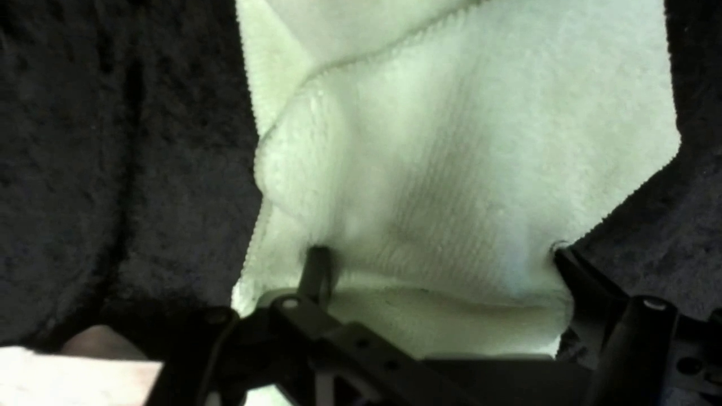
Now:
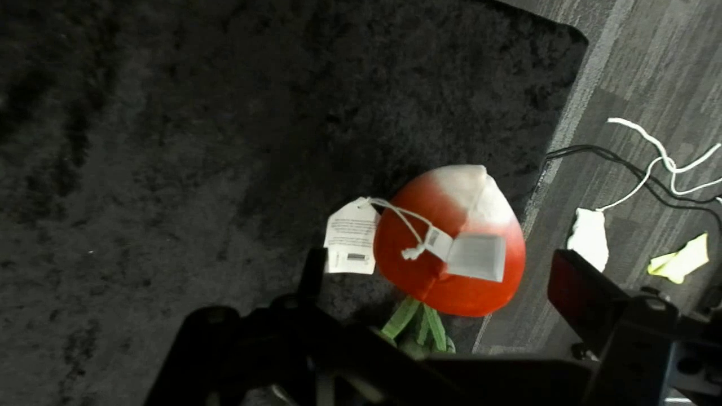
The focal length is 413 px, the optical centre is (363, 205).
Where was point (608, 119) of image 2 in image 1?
out of view
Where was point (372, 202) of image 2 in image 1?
out of view
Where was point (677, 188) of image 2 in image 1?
out of view
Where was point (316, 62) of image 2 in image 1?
out of view
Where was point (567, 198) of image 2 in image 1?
out of view
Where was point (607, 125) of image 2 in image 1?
out of view
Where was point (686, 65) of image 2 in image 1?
out of view
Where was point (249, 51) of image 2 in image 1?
out of view
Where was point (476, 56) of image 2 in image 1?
out of view
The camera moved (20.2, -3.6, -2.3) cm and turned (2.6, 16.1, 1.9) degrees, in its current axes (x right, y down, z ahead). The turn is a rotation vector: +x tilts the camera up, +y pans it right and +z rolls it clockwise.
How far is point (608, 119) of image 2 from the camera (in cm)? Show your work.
Same point in image 1: out of view, so can't triangulate
Estimated depth ≈ 138.1 cm
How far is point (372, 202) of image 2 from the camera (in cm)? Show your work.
Same point in image 1: out of view, so can't triangulate
Estimated depth ≈ 24.9 cm
